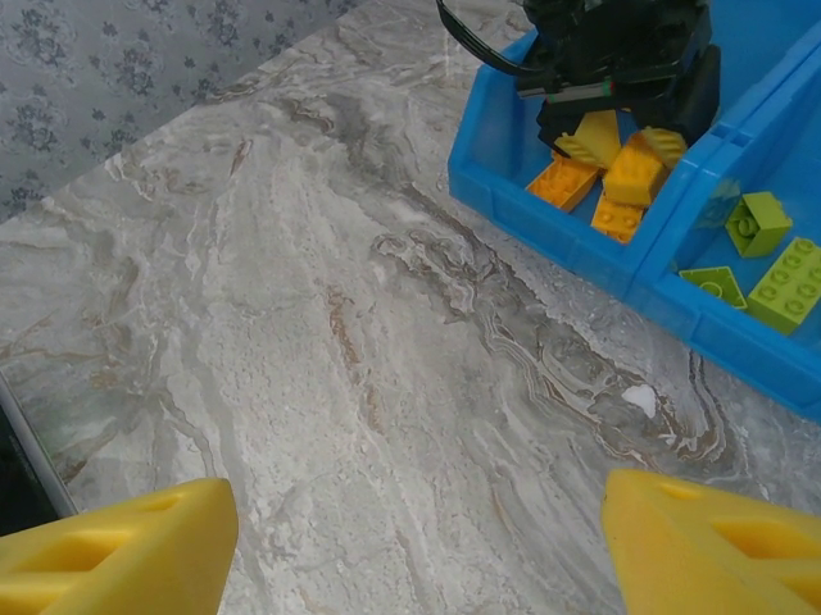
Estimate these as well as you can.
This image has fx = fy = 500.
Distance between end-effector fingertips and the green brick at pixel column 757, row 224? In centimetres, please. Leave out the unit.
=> 34.7
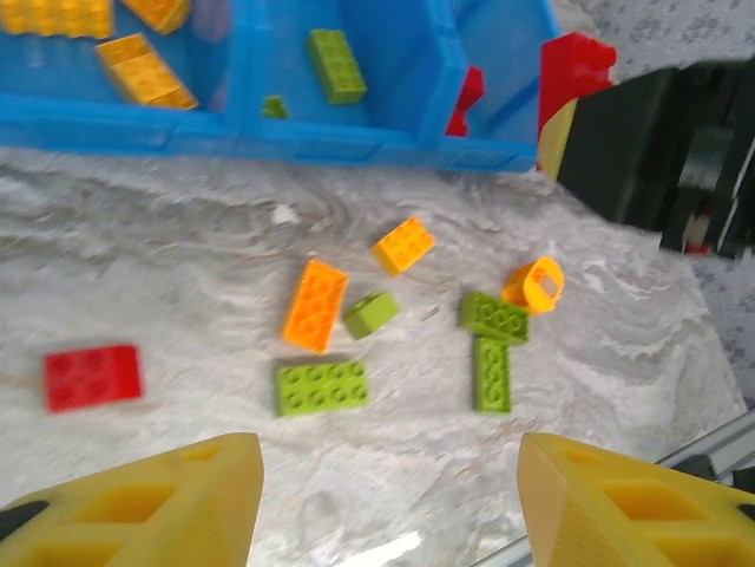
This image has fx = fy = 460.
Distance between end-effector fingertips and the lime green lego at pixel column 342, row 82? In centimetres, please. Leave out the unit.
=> 37.8
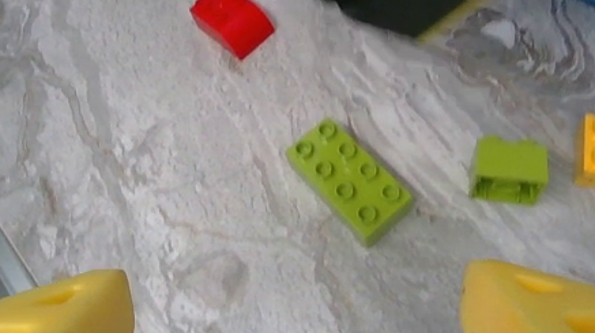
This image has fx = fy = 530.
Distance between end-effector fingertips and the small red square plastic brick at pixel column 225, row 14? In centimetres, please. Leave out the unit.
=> 26.8
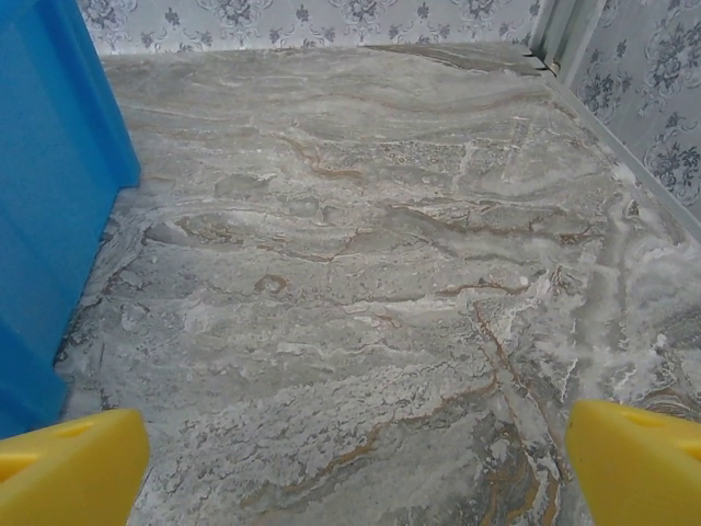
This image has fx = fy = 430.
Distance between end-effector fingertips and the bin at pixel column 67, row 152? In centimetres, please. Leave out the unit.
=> 18.6
